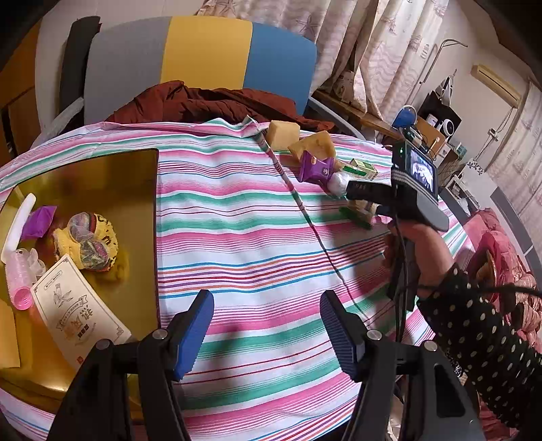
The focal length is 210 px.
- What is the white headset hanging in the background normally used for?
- It is normally used for listening to audio.
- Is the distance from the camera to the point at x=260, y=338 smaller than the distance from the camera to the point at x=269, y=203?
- Yes
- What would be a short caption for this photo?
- Robot gripper over a striped bed
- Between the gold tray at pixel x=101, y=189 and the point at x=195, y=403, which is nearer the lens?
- Closer: the point at x=195, y=403
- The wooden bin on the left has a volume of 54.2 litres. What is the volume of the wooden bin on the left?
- 54.2 litres
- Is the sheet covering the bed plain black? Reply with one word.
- Striped
